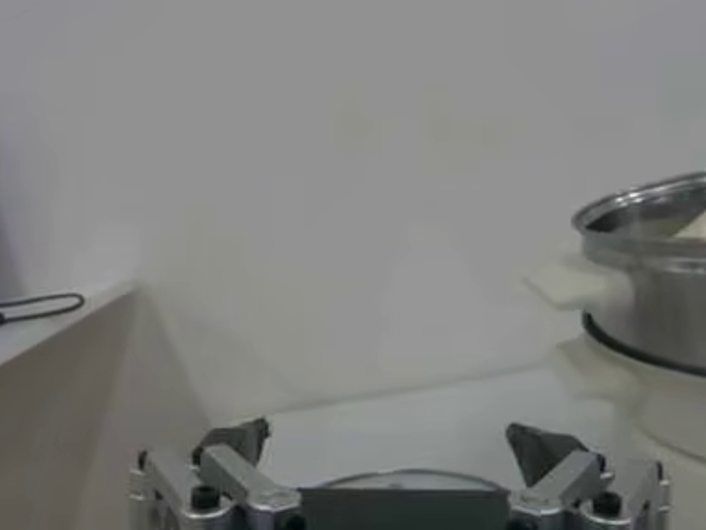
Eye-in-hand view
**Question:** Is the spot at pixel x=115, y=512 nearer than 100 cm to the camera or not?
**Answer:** Yes.

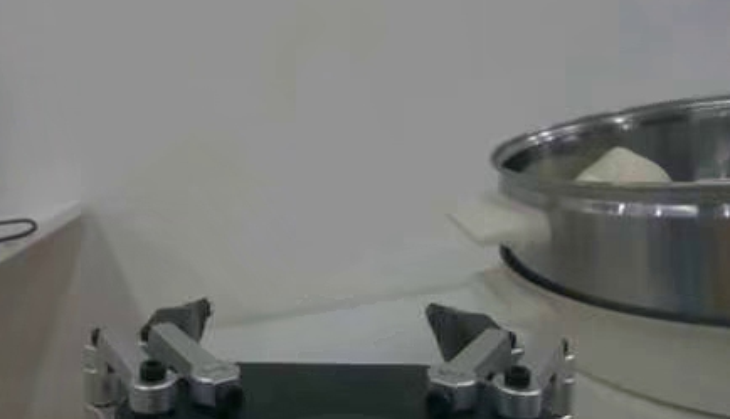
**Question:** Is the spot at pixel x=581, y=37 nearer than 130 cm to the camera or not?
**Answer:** Yes.

